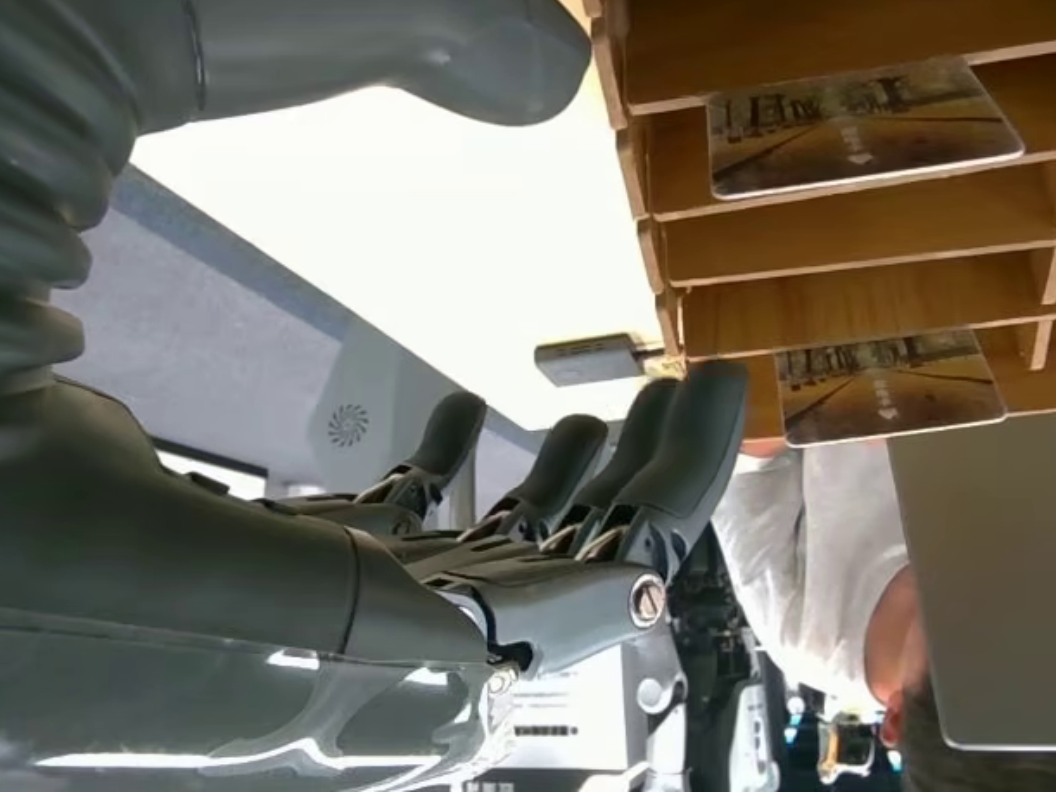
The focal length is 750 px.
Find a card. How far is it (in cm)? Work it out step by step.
Position in the image: (911, 384)
Edges: (782, 400), (991, 374)
Size in pixels = sqrt((991 - 782)^2 + (400 - 374)^2) = 211 px
Real size ≈ 5.3 cm
Distance from the camera = focal length * real size / size in pixels = 750 * 5.3 / 211 = 18.8 cm
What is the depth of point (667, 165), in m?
0.19
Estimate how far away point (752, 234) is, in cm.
19.8
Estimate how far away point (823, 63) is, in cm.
15.7
